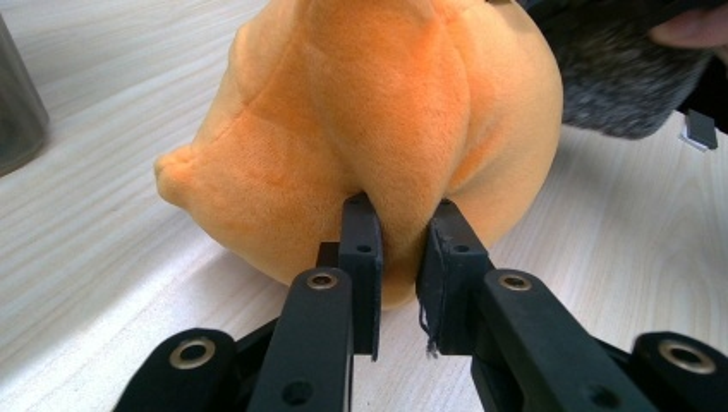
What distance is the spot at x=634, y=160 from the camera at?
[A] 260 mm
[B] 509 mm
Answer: [A]
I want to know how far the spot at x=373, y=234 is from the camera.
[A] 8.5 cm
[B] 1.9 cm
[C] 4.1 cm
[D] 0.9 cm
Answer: [A]
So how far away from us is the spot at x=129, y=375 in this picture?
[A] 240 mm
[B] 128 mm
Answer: [B]
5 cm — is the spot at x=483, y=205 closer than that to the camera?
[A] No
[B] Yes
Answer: [A]
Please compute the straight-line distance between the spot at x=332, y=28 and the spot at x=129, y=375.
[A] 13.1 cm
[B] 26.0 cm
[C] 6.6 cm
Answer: [A]
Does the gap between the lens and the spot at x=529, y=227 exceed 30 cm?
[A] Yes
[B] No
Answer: [B]
